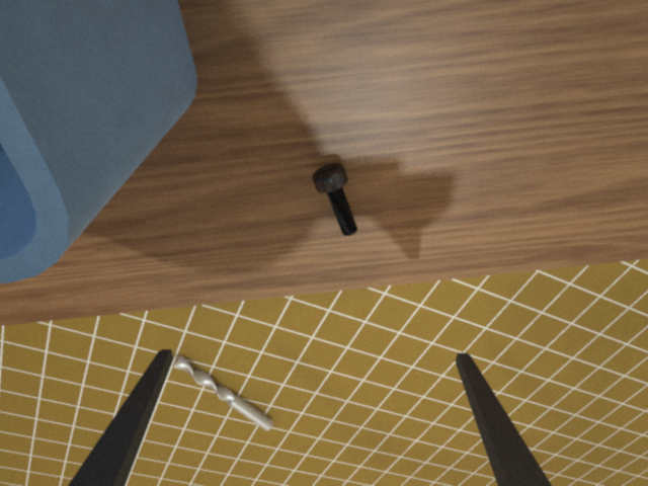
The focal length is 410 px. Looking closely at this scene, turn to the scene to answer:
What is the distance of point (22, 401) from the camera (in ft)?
0.66

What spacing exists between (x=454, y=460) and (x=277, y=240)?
0.19 meters

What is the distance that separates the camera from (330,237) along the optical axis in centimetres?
15.6

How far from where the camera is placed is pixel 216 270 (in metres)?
0.16

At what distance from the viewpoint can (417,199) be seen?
149 millimetres

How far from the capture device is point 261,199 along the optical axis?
14.6cm

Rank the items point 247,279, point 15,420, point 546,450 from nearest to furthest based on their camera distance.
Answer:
point 247,279 → point 15,420 → point 546,450

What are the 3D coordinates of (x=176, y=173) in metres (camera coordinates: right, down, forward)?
(-0.050, -0.024, 0.140)

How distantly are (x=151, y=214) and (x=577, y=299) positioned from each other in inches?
7.04

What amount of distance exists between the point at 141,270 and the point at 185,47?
87mm

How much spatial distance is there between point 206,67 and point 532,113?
104mm

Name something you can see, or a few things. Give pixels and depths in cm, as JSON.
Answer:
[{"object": "bolt", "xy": [333, 184], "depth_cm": 13.2}]

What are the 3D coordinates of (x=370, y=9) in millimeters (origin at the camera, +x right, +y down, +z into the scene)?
(13, -65, 116)

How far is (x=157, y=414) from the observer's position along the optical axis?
0.691ft

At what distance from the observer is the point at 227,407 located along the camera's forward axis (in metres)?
0.21

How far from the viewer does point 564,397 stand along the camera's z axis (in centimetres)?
21.8

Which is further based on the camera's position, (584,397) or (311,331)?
(584,397)

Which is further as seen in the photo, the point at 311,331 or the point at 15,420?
the point at 15,420
